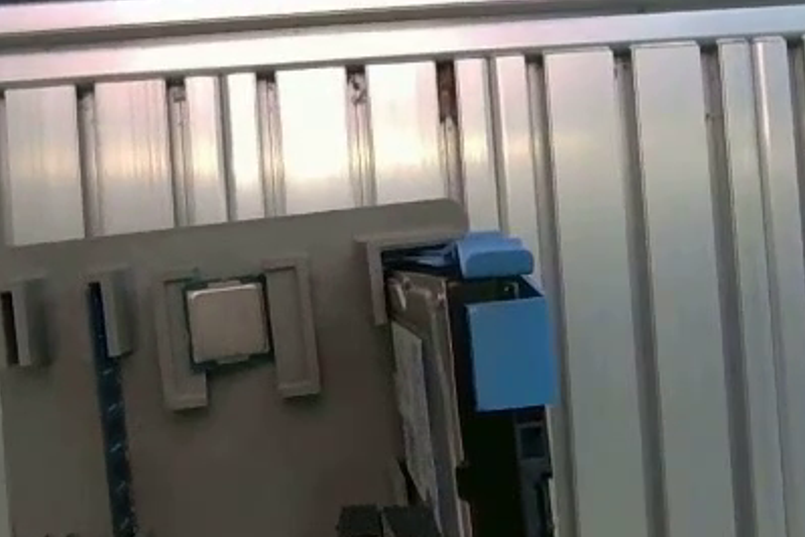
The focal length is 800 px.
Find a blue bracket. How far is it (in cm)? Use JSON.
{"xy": [507, 348], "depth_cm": 19.5}
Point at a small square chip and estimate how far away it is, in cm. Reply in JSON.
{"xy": [226, 321], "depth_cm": 33.4}
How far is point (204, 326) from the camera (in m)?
0.33
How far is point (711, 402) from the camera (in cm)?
35.7
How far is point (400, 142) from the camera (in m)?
0.35
